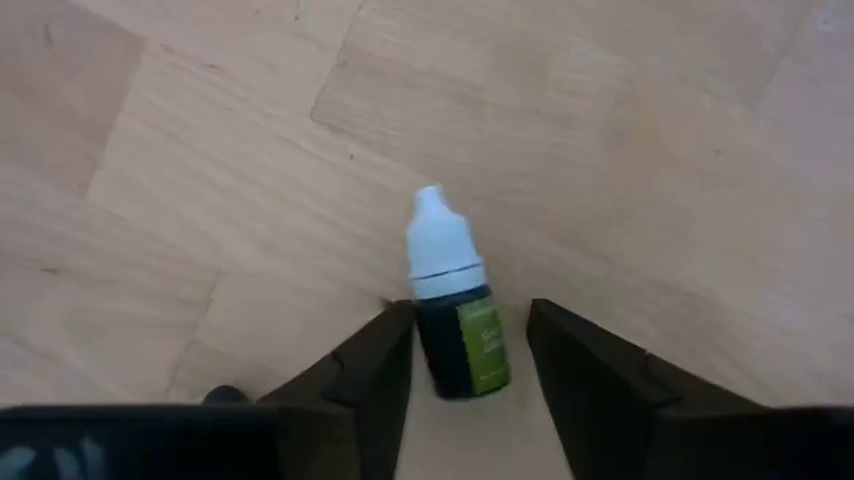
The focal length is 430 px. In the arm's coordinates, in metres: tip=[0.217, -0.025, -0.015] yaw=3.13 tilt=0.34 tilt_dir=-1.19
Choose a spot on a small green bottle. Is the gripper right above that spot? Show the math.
Small green bottle: at (451, 306)
Going straight down, the gripper lands at: (470, 315)
Gap right in the image: about -0.003 m
Gap up in the image: about 0.005 m
Image right, in the arm's axes = (cos(yaw), sin(yaw)) = (cos(3.13), sin(3.13)) = (-1.000, 0.012)
Image up, in the arm's axes = (-sin(yaw), cos(yaw)) = (-0.012, -1.000)
Move = gap right * image right + gap up * image up = -0.003 * (-1.000, 0.012) + 0.005 * (-0.012, -1.000) = (0.003, -0.005) m
Target = tip + move = (0.217, -0.025) + (0.003, -0.005) = (0.220, -0.030) m
Distance to move = sqrt(0.003^2 + (-0.005)^2) = 0.006 m
Lined up (within 0.02 m)? 0.006 < 0.02, so yes
